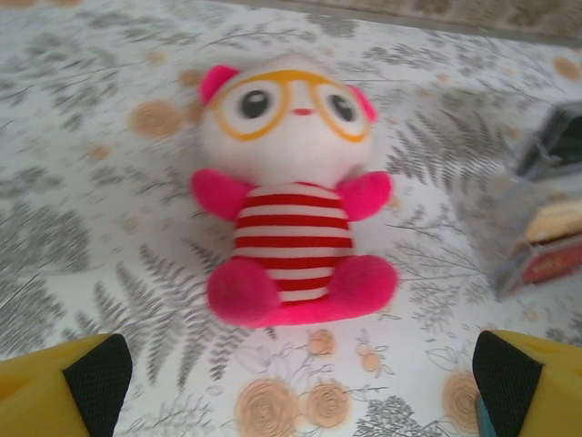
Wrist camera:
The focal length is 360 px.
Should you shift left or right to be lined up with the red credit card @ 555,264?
My answer: right.

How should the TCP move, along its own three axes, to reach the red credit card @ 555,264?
Go 20.4 cm right, 8.1 cm down and 16.5 cm forward.

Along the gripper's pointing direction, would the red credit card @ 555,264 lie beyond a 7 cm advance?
Yes.

